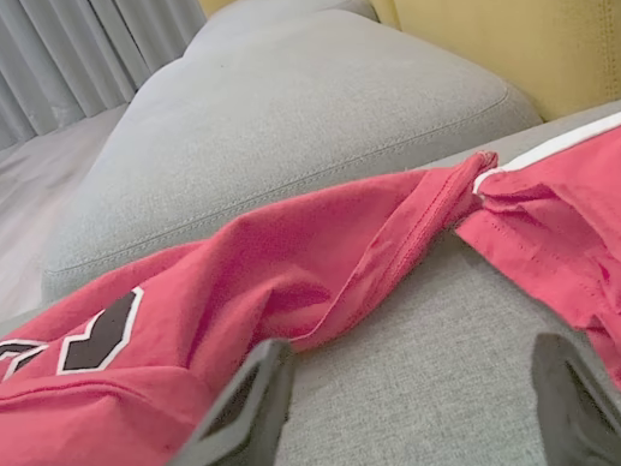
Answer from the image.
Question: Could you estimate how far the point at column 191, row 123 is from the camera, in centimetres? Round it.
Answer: It's about 81 centimetres away.

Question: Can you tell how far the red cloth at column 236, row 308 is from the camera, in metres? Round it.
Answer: Roughly 0.24 metres.

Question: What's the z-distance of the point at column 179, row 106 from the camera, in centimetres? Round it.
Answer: Maybe 93 centimetres.

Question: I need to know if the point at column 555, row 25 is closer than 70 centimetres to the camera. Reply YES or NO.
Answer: YES

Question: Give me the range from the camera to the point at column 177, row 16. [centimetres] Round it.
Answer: It's 357 centimetres away.

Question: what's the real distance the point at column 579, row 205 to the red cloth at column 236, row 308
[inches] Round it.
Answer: Close to 5 inches.

